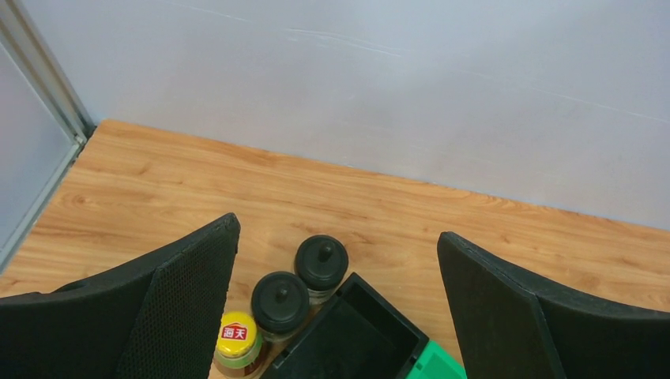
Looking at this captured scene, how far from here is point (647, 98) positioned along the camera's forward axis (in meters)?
0.435

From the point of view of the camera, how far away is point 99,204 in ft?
1.586

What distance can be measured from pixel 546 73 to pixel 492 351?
0.432 m

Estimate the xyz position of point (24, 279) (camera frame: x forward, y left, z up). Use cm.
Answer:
(41.6, 39.0, -10.7)

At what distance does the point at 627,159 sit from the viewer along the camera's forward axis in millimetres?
530

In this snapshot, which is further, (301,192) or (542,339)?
(301,192)

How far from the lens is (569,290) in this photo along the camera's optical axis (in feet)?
0.283

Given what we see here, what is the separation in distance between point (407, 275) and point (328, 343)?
0.158 metres

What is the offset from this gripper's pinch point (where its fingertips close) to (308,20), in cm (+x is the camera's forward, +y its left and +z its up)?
(23.9, 3.6, 21.7)

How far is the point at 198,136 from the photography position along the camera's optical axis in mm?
577

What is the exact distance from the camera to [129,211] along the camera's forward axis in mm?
488

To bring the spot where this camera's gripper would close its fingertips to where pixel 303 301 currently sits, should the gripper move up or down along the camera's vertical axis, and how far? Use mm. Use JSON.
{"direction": "down", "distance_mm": 97}

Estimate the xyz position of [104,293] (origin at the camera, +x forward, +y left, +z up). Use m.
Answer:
(0.066, 0.046, -0.020)

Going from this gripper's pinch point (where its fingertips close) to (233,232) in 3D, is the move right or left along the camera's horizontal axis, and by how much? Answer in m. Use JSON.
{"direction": "left", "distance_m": 0.044}

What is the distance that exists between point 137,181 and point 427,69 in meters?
0.449

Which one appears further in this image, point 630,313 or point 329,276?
point 329,276

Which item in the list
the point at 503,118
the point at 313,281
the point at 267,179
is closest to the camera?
the point at 313,281

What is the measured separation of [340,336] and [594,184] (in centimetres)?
50.6

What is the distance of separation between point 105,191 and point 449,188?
561 millimetres

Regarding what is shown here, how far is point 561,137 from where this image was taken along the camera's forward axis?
19.88 inches

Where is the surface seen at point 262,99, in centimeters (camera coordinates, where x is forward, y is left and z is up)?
(49.7, 11.4, 13.6)

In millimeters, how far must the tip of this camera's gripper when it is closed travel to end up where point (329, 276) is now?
248

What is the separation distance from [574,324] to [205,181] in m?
0.541

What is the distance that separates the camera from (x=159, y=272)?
0.085 metres

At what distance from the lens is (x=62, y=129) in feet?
1.770

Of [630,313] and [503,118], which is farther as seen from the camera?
[503,118]

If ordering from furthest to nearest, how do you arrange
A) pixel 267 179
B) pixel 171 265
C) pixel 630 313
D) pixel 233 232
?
pixel 267 179
pixel 233 232
pixel 171 265
pixel 630 313
